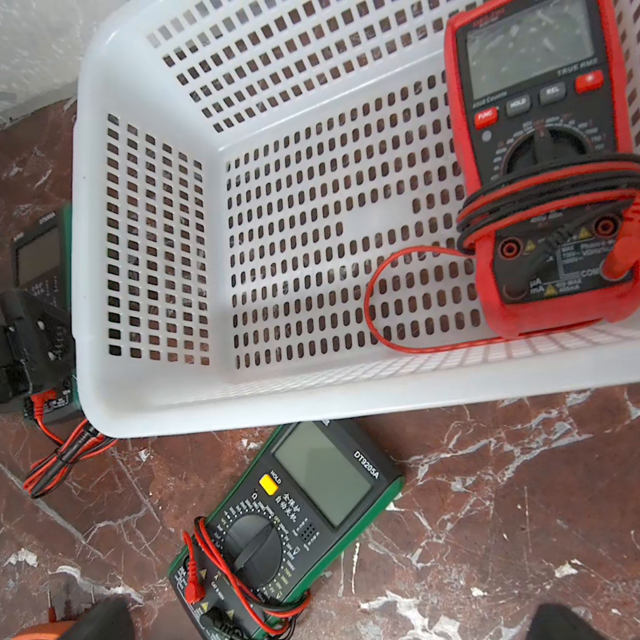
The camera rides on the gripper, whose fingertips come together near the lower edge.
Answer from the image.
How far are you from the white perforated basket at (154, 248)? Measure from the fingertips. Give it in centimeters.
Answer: 29.0 cm.
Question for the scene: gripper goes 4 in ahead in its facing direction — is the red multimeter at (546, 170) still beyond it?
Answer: Yep.
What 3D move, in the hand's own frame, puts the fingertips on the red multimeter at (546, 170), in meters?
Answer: Right 0.100 m, up 0.081 m, forward 0.153 m.
